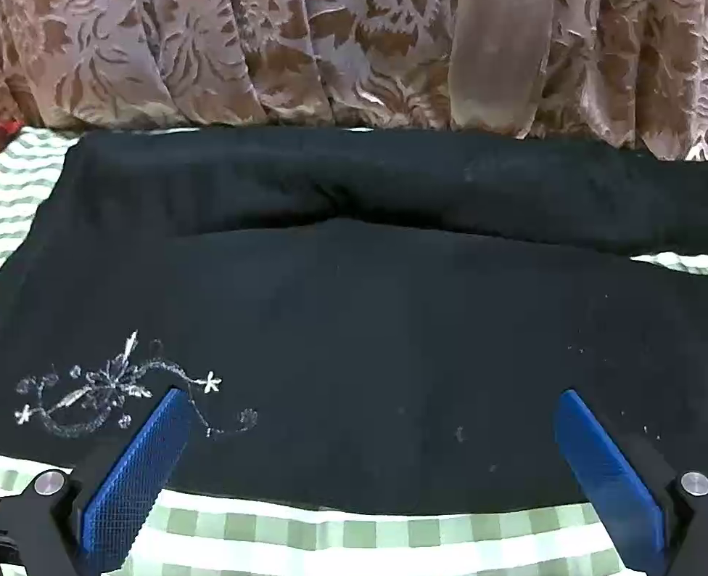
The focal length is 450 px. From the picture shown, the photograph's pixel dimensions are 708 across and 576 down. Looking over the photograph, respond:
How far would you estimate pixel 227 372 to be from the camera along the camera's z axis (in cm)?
23.4

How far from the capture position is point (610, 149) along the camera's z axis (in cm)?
44.0

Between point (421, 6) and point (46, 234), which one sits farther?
point (421, 6)

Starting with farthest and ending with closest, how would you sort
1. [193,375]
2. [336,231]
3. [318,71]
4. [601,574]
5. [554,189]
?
[318,71], [554,189], [336,231], [193,375], [601,574]

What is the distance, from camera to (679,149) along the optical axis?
42.0 cm

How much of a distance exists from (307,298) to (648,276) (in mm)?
257

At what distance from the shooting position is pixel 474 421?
0.216 meters

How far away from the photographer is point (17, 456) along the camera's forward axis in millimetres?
190

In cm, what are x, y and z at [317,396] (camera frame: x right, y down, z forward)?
(-1.9, 5.6, 22.6)

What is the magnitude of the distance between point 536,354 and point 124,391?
23.6cm

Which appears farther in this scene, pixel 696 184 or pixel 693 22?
pixel 696 184

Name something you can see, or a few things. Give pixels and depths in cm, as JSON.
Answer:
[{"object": "black pants", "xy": [410, 331], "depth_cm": 25.6}, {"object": "checked tabletop", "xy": [373, 564], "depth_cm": 16.9}]

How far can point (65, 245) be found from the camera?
31.3cm

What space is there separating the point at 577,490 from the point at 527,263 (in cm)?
16.3

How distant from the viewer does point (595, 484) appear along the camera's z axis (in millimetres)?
83

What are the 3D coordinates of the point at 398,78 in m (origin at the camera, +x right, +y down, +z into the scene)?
(0.048, -0.233, 0.458)

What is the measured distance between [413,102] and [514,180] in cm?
19.5

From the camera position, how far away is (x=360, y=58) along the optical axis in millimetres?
432
